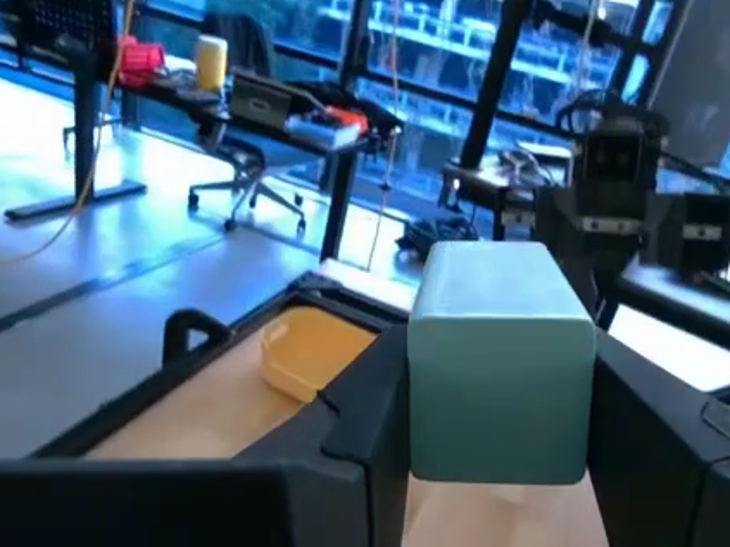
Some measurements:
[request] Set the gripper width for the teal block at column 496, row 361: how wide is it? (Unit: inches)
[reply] Best guess: 1.2 in.
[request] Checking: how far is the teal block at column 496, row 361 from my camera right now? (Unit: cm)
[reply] Estimated at 8.9 cm.
